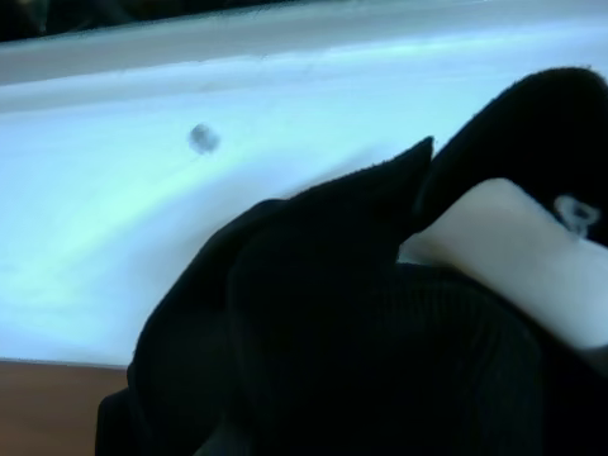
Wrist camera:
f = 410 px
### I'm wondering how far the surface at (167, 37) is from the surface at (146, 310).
~28.2 centimeters

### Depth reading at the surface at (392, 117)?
~25.2 centimeters

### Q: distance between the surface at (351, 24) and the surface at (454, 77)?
~6.9 centimeters

